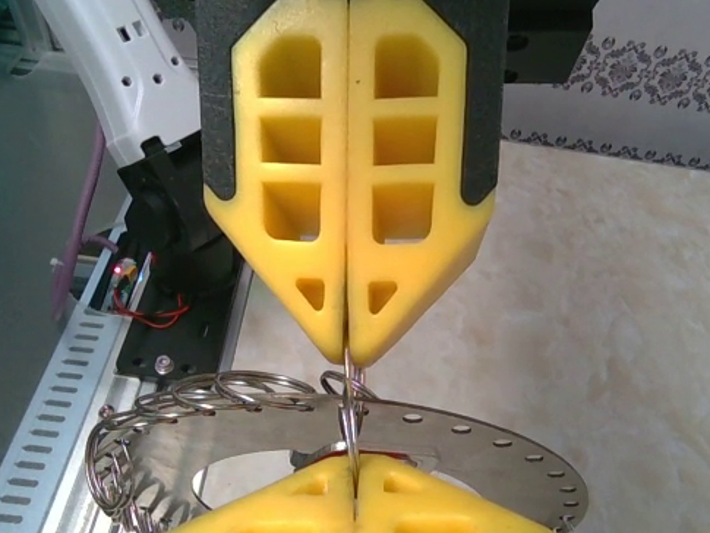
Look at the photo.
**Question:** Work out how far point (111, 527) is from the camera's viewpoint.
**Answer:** Seen from the camera, point (111, 527) lies at a depth of 35.2 cm.

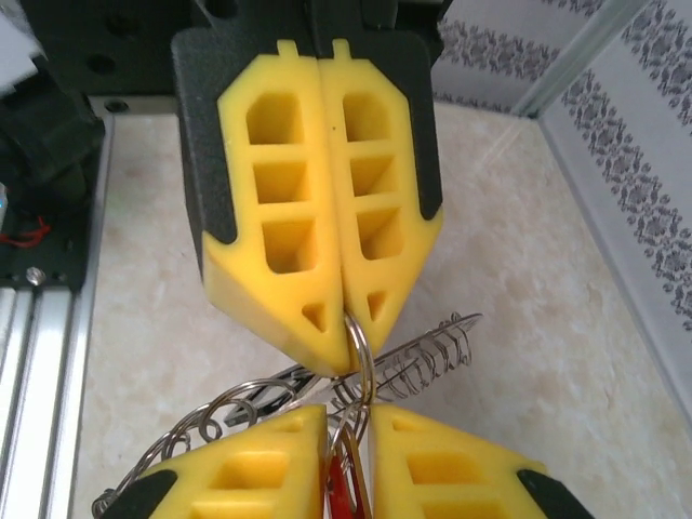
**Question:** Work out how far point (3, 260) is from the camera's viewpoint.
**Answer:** Seen from the camera, point (3, 260) lies at a depth of 37.5 cm.

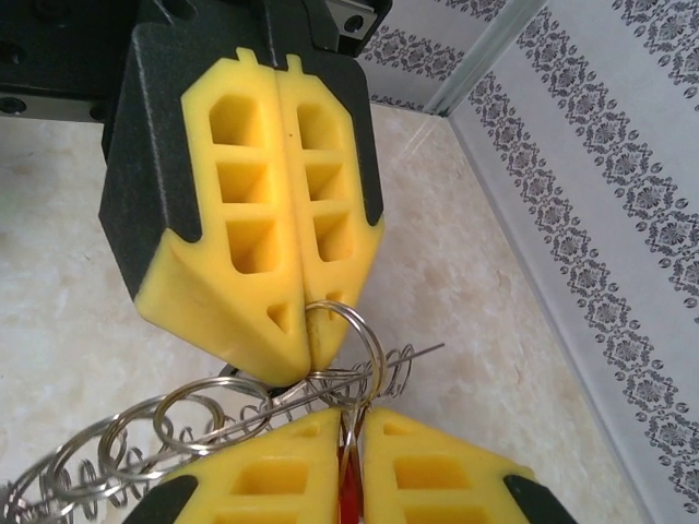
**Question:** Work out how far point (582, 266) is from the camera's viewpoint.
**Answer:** Seen from the camera, point (582, 266) lies at a depth of 68.3 cm.

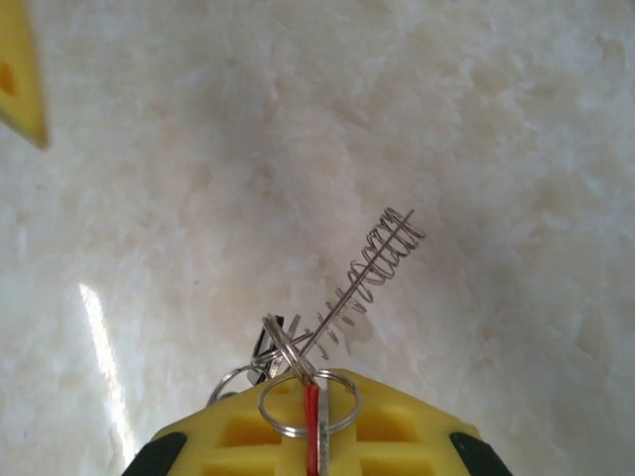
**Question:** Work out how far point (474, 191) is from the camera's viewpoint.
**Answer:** Seen from the camera, point (474, 191) lies at a depth of 34.9 cm.

